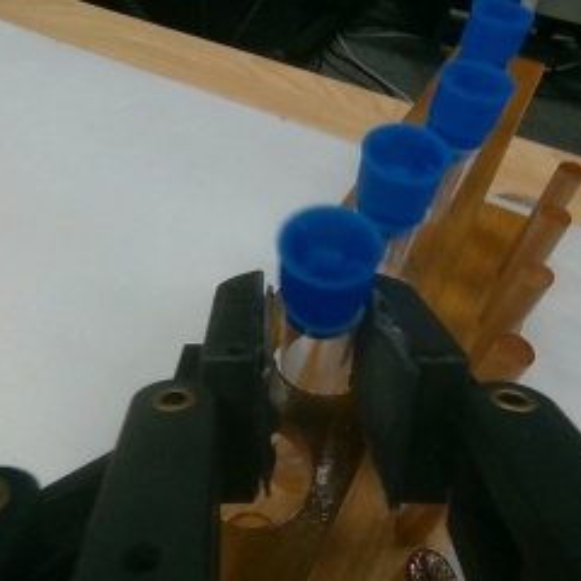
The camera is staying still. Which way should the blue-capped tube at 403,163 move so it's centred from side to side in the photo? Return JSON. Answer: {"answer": "left"}
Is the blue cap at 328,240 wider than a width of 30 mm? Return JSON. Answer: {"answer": false}
